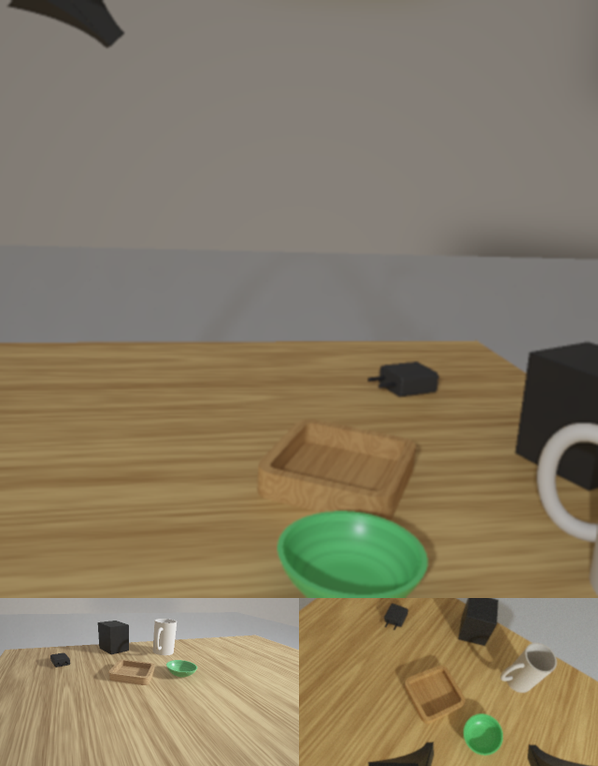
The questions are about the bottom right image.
Measure the gap from the fingertips to the charger at pixel [396, 615].

43.0 centimetres.

Up-down offset from the TCP line to the box at pixel [479, 619], per the wrist camera?

Up by 7.7 centimetres.

Does the bowl at pixel [483, 734] appear on the left or right relative to the tool tip?

Right.

What is the lateral distance, with direction, from the gripper tips to the tray at pixel [434, 694]?

Left by 8.1 centimetres.

How close are the fingertips to the mug at pixel [526, 671], distance-wise?

32.4 centimetres.

